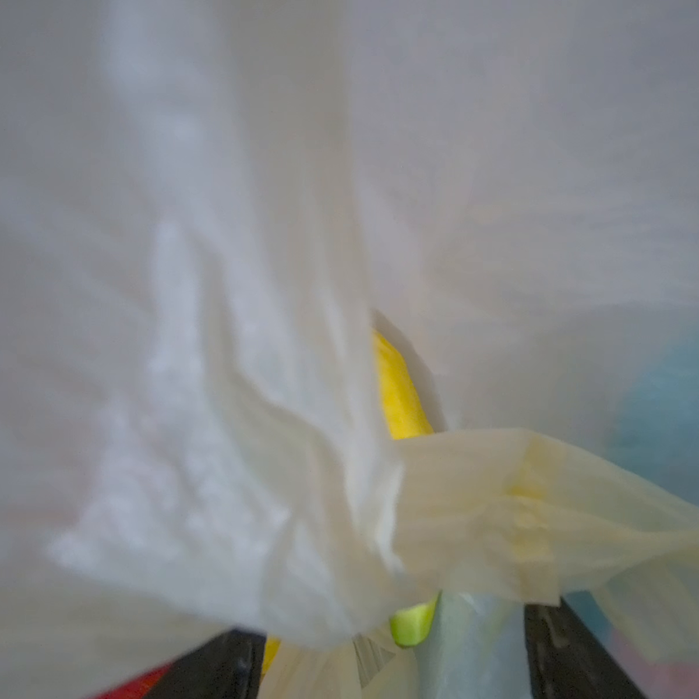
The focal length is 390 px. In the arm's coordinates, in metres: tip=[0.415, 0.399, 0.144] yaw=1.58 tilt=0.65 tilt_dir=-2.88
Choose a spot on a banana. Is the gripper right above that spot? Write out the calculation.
Banana: at (399, 394)
Spot straight below the gripper: (438, 505)
Gap right in the image ≈ -0.020 m
Gap up in the image ≈ 0.055 m
Image right, in the arm's axes = (cos(yaw), sin(yaw)) = (cos(1.58), sin(1.58)) = (-0.009, 1.000)
Image up, in the arm's axes = (-sin(yaw), cos(yaw)) = (-1.000, -0.009)
Move = gap right · image right + gap up · image up = -0.020 · (-0.009, 1.000) + 0.055 · (-1.000, -0.009) = (-0.055, -0.020) m
New position = tip + move = (0.415, 0.399) + (-0.055, -0.020) = (0.360, 0.379) m
Length of the move = √((-0.055)² + (-0.020)²) = 0.059 m
Lined up (within 0.02 m)? 0.059 ≥ 0.02, so no
